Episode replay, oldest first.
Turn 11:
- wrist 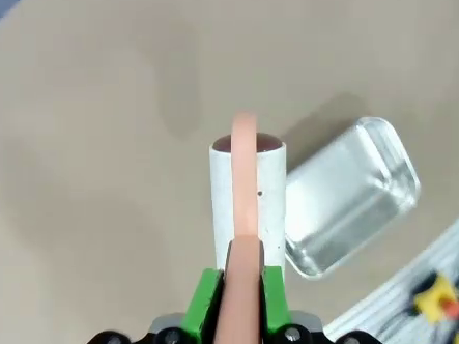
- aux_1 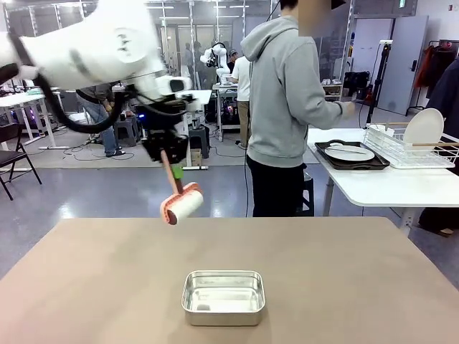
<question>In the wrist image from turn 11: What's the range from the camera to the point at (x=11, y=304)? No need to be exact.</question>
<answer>Approximately 439 mm</answer>
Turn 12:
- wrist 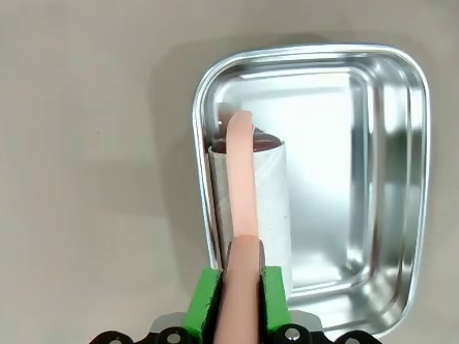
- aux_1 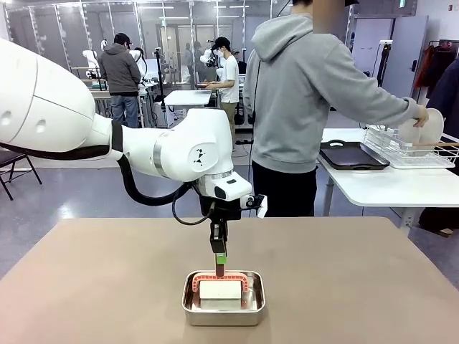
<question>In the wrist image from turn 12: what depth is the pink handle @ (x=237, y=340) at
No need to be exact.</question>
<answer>Approximately 109 mm</answer>
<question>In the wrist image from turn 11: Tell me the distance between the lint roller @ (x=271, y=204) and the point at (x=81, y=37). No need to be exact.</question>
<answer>Approximately 321 mm</answer>
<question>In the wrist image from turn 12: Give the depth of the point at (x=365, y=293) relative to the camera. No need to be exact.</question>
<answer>Approximately 255 mm</answer>
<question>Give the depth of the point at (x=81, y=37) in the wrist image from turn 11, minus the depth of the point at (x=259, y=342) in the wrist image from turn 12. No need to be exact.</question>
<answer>277 mm</answer>
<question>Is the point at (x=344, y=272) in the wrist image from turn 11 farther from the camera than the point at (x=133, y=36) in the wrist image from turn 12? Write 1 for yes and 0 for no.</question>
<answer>1</answer>
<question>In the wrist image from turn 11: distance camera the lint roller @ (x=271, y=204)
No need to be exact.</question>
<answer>Approximately 196 mm</answer>
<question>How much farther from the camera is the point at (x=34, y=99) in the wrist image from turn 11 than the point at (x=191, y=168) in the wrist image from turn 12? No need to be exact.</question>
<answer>153 mm</answer>
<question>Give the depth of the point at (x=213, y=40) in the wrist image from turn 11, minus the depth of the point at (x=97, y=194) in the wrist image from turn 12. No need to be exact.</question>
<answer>169 mm</answer>
